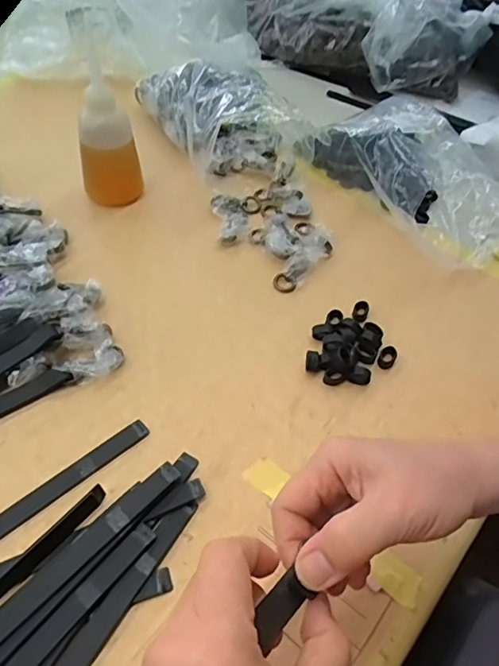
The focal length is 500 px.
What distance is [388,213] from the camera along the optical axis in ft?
1.865

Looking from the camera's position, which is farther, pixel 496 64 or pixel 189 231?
pixel 496 64

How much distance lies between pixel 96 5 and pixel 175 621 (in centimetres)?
90.8

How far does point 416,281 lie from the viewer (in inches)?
20.40

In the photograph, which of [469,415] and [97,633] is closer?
[97,633]

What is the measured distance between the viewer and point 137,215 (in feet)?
1.881

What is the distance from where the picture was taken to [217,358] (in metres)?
0.453

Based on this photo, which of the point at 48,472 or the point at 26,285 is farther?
the point at 26,285

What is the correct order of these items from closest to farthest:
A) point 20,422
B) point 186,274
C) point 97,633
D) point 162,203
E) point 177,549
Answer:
1. point 97,633
2. point 177,549
3. point 20,422
4. point 186,274
5. point 162,203

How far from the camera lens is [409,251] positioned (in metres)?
0.537

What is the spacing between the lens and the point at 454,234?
1.846 feet

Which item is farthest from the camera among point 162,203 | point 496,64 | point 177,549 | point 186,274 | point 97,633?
point 496,64

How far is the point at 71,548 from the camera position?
0.335m

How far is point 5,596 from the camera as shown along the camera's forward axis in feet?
1.056

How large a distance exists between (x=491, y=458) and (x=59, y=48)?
0.815 metres

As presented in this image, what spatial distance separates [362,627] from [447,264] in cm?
36.9

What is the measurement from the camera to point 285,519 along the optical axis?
0.271 metres

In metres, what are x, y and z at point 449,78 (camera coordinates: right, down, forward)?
(0.311, -0.397, 0.773)

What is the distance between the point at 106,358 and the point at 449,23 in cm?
73.5

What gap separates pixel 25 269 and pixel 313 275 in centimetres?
27.9

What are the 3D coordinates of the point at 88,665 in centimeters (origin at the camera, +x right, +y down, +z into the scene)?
(-9.8, 20.2, 30.1)

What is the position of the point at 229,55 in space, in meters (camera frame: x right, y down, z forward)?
(-0.028, -0.384, 0.687)

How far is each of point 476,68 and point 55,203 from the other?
26.18 inches
